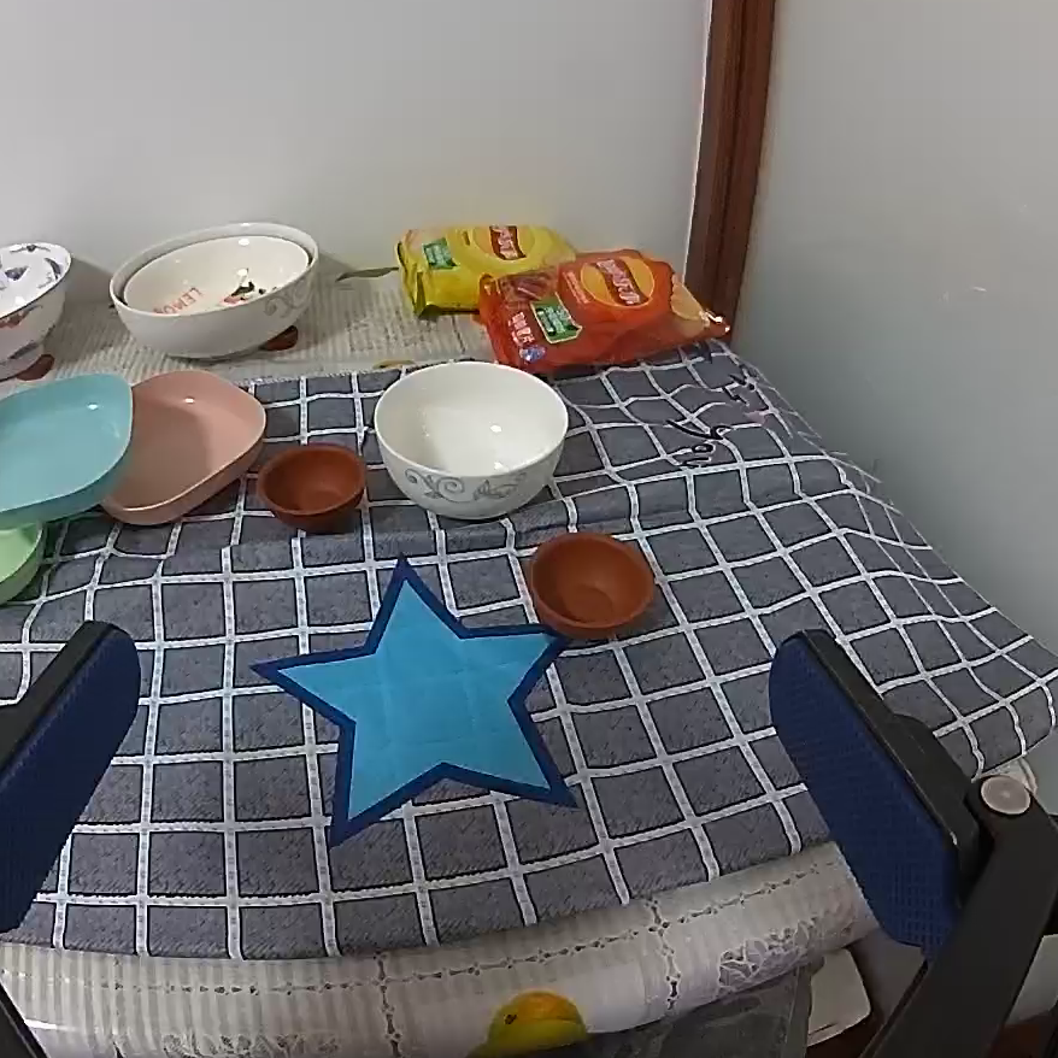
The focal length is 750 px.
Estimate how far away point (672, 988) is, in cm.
24.8
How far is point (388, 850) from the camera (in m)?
0.30
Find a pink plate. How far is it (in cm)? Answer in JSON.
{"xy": [197, 427], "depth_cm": 54.7}
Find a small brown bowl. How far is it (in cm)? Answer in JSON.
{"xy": [592, 585], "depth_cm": 41.9}
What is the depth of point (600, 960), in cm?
25.7
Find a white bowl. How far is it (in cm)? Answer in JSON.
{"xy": [471, 438], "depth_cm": 51.4}
